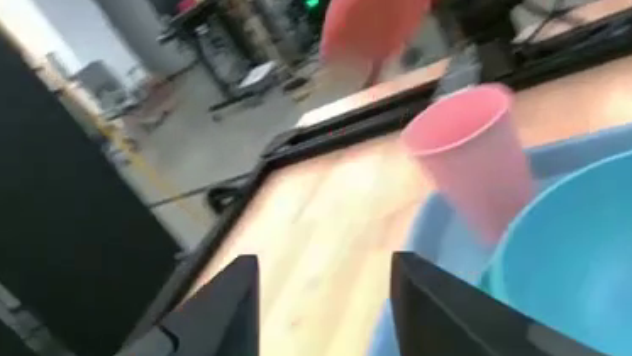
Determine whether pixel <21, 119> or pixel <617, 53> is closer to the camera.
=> pixel <617, 53>
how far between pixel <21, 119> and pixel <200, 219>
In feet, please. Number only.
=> 4.3
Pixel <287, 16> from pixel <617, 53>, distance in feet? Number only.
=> 16.3
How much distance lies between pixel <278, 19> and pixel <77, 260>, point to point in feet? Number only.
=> 11.5
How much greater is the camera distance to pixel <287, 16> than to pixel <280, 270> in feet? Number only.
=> 15.4
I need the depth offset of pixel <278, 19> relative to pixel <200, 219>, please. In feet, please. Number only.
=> 6.2
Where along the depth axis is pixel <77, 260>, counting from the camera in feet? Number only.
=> 7.8
